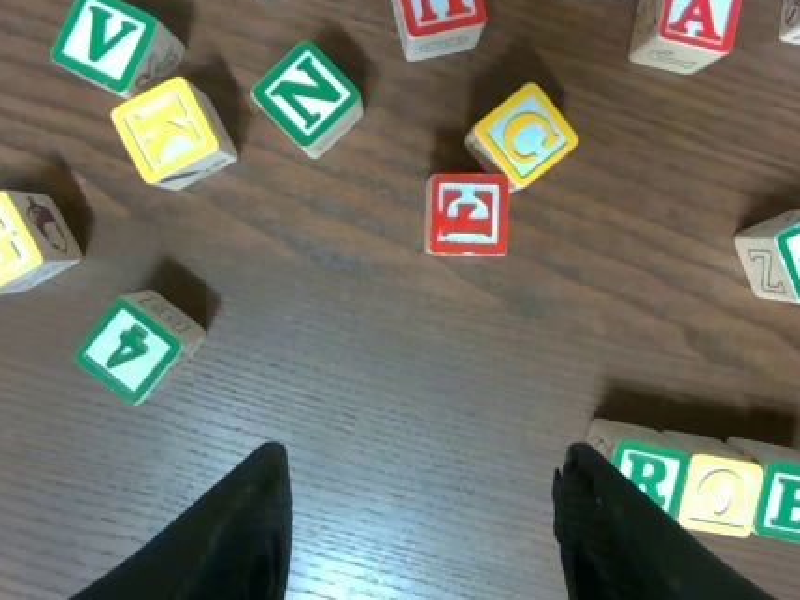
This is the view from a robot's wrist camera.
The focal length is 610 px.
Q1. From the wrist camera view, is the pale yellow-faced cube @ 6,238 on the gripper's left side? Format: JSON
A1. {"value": true}

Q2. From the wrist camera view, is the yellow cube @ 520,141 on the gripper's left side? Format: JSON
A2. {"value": false}

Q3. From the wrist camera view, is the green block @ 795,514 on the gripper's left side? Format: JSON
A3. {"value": false}

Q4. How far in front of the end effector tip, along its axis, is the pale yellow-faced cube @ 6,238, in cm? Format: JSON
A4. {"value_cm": 12.8}

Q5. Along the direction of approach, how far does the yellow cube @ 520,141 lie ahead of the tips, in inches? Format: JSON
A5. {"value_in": 6.0}

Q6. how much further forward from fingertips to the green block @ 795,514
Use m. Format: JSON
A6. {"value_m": 0.099}

